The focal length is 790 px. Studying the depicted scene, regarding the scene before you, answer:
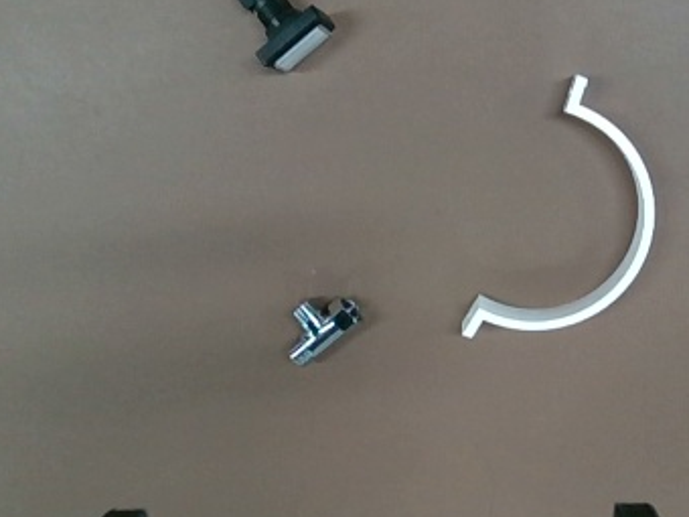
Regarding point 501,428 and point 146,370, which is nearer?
point 501,428

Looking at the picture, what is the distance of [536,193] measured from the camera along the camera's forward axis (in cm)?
53.2

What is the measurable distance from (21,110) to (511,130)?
34.9 cm

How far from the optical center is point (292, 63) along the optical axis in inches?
20.76

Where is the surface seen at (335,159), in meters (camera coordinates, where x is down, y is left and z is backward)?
(-0.070, 0.005, -0.551)

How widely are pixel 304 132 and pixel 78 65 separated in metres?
0.17

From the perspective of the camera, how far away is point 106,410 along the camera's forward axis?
626mm

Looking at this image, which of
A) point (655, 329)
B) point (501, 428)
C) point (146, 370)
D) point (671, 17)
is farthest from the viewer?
point (146, 370)

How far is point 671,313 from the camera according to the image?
0.53 m

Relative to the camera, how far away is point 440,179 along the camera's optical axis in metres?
0.54

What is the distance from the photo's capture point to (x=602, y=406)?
1.825 ft

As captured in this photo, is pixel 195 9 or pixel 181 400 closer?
pixel 195 9

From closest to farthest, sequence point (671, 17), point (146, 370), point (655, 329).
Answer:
point (671, 17) → point (655, 329) → point (146, 370)

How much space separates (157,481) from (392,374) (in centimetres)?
20.5

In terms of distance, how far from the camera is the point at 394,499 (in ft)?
1.97

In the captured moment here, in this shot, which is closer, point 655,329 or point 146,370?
point 655,329

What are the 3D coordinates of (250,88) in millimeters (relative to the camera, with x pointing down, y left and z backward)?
(-118, 64, -551)

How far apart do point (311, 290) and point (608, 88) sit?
252 mm

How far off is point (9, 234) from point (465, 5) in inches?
14.60

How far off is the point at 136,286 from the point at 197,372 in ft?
0.25

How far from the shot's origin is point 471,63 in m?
0.52

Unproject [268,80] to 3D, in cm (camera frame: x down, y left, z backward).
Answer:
(-12.4, 5.1, -54.8)

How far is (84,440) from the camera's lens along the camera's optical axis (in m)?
0.64
